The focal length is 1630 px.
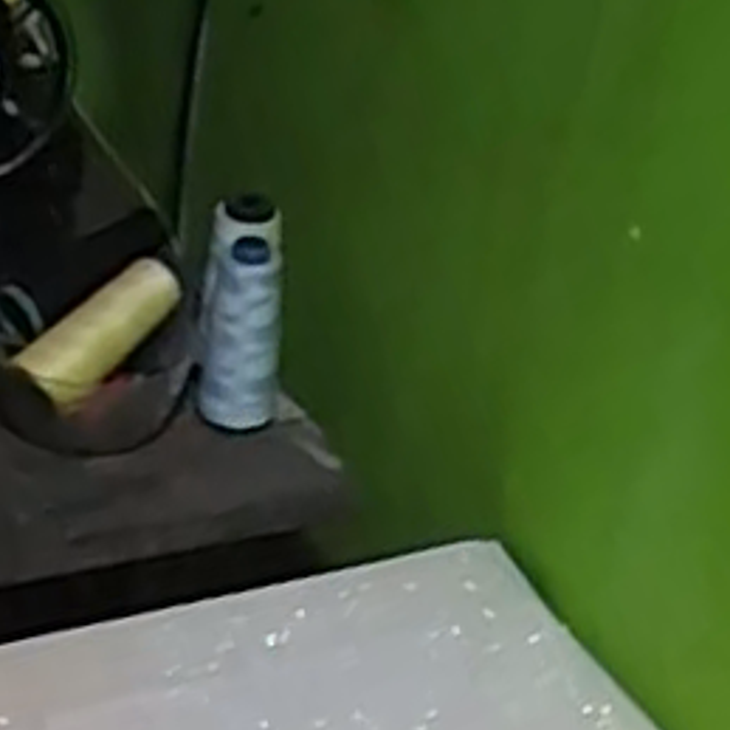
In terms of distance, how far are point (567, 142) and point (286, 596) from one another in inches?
10.19

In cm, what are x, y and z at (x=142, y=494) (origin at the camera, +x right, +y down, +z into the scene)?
(-12.1, 7.0, 87.6)

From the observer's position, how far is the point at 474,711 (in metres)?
0.749

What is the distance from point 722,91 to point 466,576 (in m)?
0.281

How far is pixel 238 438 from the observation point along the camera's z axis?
0.938 m

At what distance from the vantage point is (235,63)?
3.426 feet

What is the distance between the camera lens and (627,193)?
2.402 feet

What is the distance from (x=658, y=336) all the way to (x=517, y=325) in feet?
0.334

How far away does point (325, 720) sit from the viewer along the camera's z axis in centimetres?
73.0

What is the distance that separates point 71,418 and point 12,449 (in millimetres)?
38

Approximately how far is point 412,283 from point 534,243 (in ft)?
0.351

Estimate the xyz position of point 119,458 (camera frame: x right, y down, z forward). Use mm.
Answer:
(-139, 53, 916)

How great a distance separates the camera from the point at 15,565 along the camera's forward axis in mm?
834

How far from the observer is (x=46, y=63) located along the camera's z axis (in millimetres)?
932

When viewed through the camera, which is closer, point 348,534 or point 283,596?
point 283,596

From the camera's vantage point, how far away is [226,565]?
0.881 meters

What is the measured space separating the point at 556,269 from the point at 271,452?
22.2cm

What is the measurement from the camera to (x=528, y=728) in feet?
2.448

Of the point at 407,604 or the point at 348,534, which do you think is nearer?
the point at 407,604

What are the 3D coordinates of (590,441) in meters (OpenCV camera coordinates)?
(0.107, 0.037, 0.784)
